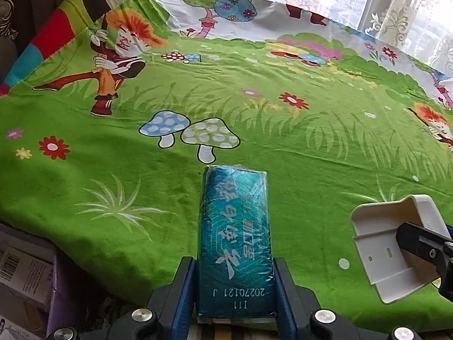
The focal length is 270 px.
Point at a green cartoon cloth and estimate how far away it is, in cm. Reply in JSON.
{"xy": [279, 137], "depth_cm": 28.4}
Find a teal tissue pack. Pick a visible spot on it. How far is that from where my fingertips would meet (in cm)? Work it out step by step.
Where the fingertips would meet: pixel (230, 264), depth: about 13.1 cm
Teal tissue pack: pixel (234, 237), depth: about 11.0 cm
Ahead = object depth - fingertip depth = 11.0 - 13.1 = -2.1 cm
Right of the fingertips: about 0.1 cm
Down from the fingertips: about -1.7 cm
Straight-line distance = sqrt(ahead^2 + right^2 + down^2) = sqrt((-2.1)^2 + 0.1^2 + (-1.7)^2) = 2.7 cm
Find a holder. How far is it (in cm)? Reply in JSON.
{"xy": [389, 241], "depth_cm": 15.7}
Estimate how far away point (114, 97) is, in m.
0.295
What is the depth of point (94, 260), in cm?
16.2
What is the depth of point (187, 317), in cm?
9.0
